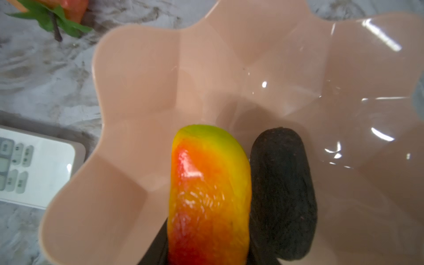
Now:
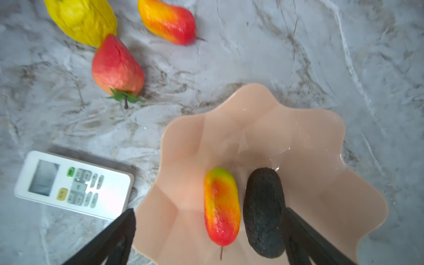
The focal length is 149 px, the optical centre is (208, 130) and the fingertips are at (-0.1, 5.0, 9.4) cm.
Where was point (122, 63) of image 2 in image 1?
out of view
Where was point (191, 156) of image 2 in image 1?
[162, 110]
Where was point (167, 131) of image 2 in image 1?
[100, 52]
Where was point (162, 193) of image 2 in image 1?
[113, 167]
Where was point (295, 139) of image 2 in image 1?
[332, 79]
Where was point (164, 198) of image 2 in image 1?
[118, 175]
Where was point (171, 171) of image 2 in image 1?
[126, 133]
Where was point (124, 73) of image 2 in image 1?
out of view
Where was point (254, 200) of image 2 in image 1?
[263, 177]
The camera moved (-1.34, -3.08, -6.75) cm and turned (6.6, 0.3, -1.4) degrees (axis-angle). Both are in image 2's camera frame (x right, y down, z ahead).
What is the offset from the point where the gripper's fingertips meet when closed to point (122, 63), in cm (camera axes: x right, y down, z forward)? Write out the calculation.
Same point in image 1: out of view, so can't triangulate
Depth by eye ≈ 17.5 cm
Right of the camera ≈ -10.2 cm
Down from the camera ≈ -7.5 cm
From the fingertips = (right, down, depth) - fingertips = (-10.2, -7.5, 17.5) - (-0.1, 5.0, 9.4) = (-10.1, -12.5, 8.1) cm
Between the fingers? no
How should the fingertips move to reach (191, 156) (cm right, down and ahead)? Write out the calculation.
Same point in image 1: (162, 110)
Lens distortion: small, but non-square pixels can throw off triangulation
Depth by eye ≈ 18.0 cm
Right of the camera ≈ -2.2 cm
Down from the camera ≈ 2.9 cm
From the fingertips = (right, down, depth) - fingertips = (-2.2, 2.9, 18.0) - (-0.1, 5.0, 9.4) = (-2.1, -2.1, 8.6) cm
Between the fingers? no
